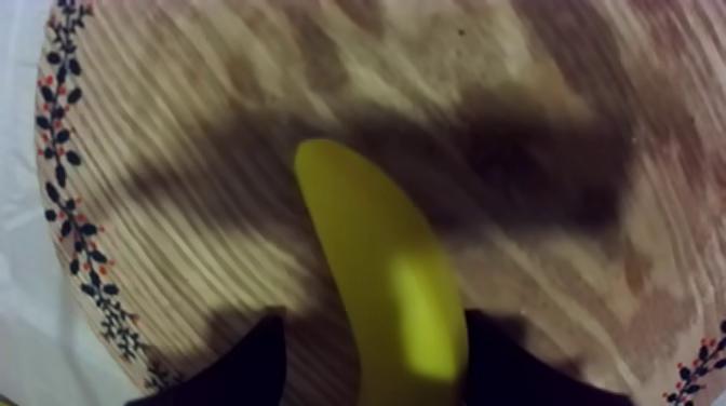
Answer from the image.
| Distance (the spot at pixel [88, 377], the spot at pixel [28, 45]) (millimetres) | 187 |
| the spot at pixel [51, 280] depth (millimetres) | 177 |
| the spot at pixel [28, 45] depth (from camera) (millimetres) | 140 |
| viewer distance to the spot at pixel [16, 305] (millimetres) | 190 |
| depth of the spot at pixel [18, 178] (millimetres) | 163 |
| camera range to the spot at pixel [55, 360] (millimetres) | 197 |
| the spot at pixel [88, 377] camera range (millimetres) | 195 |
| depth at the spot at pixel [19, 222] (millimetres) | 171 |
